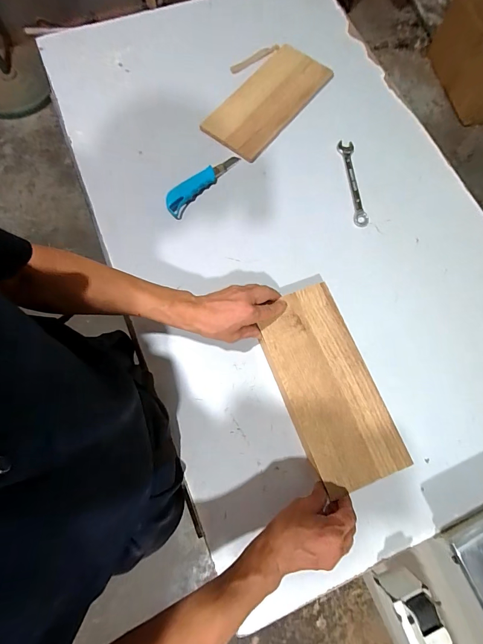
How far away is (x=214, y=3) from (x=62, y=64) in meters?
0.375

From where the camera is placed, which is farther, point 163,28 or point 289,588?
point 163,28

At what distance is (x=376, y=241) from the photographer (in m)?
0.640

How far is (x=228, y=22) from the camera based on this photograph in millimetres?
785

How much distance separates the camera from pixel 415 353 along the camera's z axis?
1.966ft

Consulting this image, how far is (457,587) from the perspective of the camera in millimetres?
525

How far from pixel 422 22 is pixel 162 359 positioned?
237.0 centimetres

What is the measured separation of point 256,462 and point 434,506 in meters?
0.275

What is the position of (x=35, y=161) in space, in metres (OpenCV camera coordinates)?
(-1.132, -0.884, 1.853)

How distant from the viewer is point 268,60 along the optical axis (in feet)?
2.417

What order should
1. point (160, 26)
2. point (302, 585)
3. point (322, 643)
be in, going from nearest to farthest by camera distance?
1. point (302, 585)
2. point (160, 26)
3. point (322, 643)

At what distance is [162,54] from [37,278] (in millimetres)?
625

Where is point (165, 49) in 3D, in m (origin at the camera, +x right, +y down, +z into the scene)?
(-0.166, -0.591, 0.734)

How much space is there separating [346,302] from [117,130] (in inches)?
22.80

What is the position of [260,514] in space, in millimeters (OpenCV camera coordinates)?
(28, 282, 495)

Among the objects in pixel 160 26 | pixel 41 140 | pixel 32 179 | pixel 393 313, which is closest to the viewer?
pixel 393 313

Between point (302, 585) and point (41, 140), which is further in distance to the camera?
point (41, 140)

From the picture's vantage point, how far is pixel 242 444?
524 mm

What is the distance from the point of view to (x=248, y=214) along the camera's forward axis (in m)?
0.656

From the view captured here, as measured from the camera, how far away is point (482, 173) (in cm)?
181.9

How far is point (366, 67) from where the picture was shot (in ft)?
2.479

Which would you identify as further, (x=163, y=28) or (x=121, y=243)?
(x=163, y=28)

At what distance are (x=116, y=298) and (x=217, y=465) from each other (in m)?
0.289
